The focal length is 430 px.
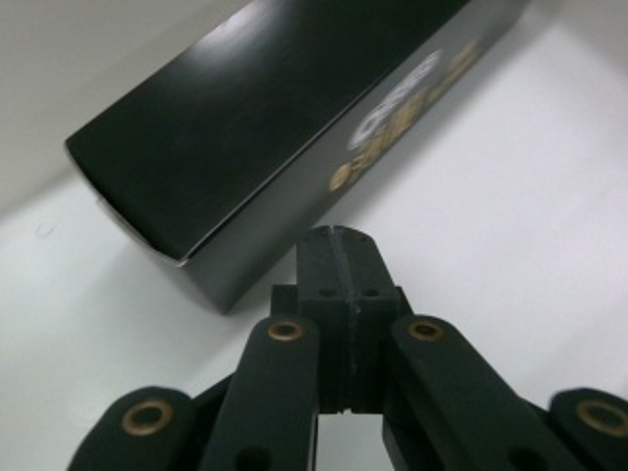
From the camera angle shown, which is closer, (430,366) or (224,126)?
(430,366)

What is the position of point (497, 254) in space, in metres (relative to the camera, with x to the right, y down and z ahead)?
(0.065, 0.007, 0.156)

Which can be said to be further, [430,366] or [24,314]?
[24,314]

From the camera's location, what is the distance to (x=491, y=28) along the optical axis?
0.17m

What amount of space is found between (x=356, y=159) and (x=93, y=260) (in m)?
0.10

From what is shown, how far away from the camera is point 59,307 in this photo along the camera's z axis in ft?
0.48

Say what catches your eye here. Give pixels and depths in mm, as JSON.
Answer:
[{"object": "black box", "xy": [267, 128], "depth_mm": 107}]

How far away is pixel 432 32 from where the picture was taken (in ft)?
0.40

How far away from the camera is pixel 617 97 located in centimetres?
18.1

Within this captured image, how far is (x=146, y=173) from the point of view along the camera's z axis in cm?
10.1

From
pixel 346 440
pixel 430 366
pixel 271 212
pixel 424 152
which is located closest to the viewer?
pixel 430 366

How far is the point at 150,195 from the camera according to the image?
9.9 centimetres

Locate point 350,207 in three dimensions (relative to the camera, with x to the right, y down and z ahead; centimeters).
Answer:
(1.3, -1.1, 16.1)

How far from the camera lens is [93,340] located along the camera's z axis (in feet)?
0.46

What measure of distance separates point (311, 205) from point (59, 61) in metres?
0.10

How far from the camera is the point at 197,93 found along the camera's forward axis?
0.11 m

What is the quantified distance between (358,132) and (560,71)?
0.12 metres

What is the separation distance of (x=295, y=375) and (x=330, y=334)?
19mm
